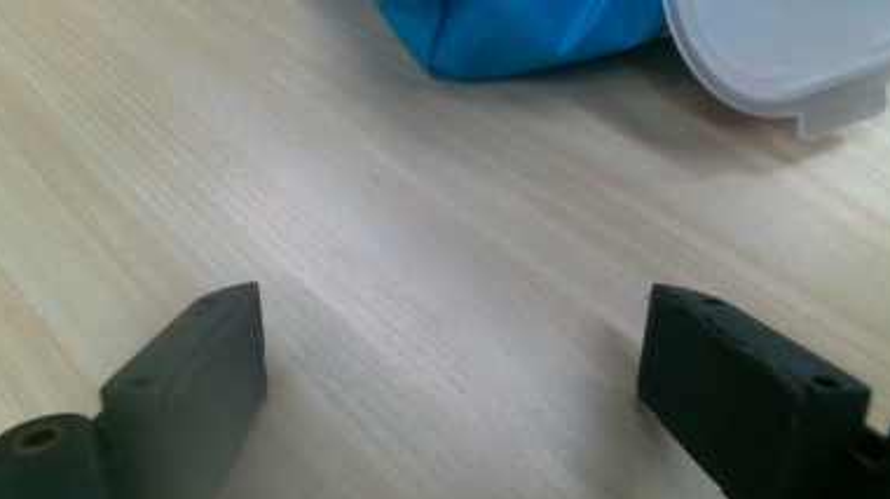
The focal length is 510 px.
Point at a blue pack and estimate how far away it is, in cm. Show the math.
Location: (474, 40)
Edge pixels: (401, 39), (652, 39)
Span in the image = 652 - 401 = 251 px
Physical span ≈ 6.2 cm
Distance = focal length * physical span / span in the image = 510 * 6.2 / 251 = 12.6 cm
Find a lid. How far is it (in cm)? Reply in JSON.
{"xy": [792, 57], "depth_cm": 11.7}
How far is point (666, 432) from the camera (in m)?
0.10
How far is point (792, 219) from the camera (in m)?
0.12
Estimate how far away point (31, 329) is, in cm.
10.9
